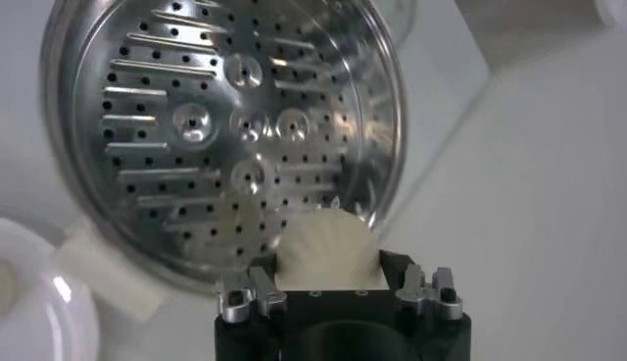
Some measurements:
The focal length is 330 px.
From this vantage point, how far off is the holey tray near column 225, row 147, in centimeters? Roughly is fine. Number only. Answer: 31
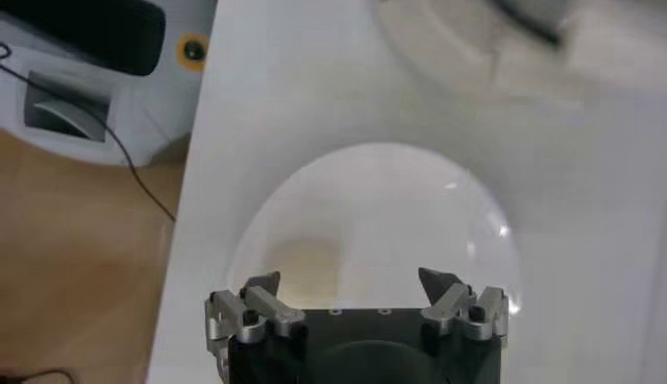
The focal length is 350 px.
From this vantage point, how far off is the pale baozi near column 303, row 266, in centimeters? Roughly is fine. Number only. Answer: 35
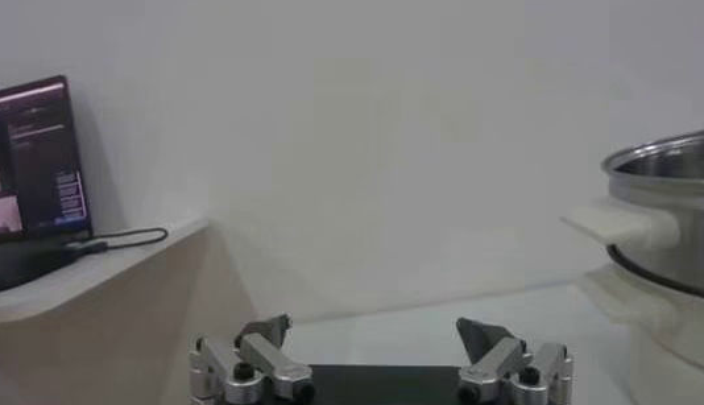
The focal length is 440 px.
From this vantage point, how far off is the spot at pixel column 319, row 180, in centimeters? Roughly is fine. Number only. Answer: 68
